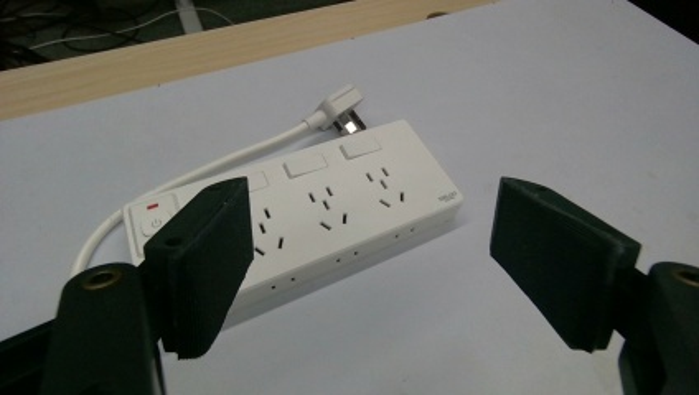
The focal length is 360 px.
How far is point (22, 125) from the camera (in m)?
0.281
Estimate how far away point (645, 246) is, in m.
0.268
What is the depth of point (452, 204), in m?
0.245
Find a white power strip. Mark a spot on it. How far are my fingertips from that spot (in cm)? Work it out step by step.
Where the fingertips would meet: at (381, 204), depth ≈ 11.2 cm
White power strip: at (348, 195), depth ≈ 24.3 cm
Ahead = object depth - fingertip depth = 24.3 - 11.2 = 13.1 cm
Right of the fingertips ≈ -1.1 cm
Down from the fingertips ≈ -0.4 cm
Straight-line distance = sqrt(ahead^2 + right^2 + down^2) = sqrt(13.1^2 + (-1.1)^2 + (-0.4)^2) = 13.2 cm
